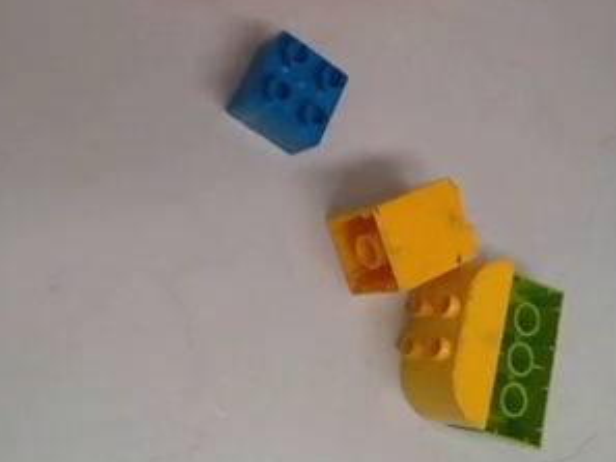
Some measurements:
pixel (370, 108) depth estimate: 32.7 cm
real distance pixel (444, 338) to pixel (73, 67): 16.2 cm
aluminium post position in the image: can't see any aluminium post
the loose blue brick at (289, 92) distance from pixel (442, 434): 14.9 cm
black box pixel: black box not found
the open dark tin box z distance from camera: not in frame
